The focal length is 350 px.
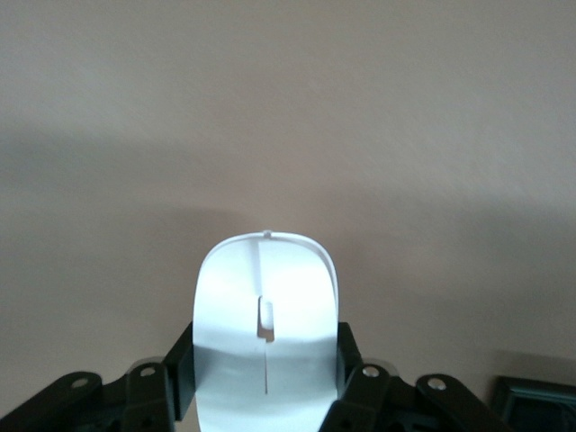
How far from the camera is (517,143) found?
0.704 feet

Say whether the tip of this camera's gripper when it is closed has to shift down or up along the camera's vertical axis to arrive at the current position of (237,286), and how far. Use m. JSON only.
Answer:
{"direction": "up", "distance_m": 0.038}

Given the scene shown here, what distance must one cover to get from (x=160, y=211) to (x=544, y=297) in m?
0.258

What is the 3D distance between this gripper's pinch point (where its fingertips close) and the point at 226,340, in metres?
0.042

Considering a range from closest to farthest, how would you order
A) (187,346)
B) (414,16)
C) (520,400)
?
(187,346), (414,16), (520,400)

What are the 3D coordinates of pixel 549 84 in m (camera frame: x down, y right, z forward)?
(-0.082, 0.156, 0.209)

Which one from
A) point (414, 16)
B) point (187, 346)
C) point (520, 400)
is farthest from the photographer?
point (520, 400)

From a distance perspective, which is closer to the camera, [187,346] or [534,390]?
[187,346]

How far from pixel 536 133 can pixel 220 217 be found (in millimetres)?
202

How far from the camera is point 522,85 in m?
0.208

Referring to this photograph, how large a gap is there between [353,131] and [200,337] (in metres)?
0.145

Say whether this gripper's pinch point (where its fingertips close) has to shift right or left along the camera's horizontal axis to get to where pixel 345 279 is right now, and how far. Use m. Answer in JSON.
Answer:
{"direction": "right", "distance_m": 0.046}

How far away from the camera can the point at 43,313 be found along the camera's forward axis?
225mm

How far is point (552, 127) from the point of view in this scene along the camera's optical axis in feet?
0.700

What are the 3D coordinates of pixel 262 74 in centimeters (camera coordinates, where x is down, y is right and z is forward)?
(-8.5, -1.7, 20.3)

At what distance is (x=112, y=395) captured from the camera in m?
0.109

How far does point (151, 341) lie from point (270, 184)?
131 mm

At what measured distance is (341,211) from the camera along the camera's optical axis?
0.718 feet

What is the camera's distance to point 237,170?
0.698 feet

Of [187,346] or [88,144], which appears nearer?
[187,346]

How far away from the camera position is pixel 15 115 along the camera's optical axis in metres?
0.203

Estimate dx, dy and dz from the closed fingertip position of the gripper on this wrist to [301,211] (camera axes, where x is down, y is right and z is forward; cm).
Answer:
(-6.8, 1.7, 5.4)

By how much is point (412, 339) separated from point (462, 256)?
65 mm

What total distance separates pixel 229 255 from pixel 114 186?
12.5 cm

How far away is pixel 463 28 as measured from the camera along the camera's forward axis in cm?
20.2

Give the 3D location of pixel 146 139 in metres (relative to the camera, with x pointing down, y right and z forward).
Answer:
(-0.048, -0.087, 0.208)

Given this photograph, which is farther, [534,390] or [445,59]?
[534,390]
